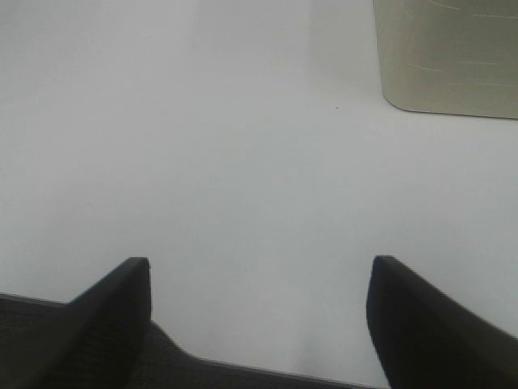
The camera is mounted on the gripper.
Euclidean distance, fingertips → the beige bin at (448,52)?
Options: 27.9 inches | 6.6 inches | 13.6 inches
13.6 inches
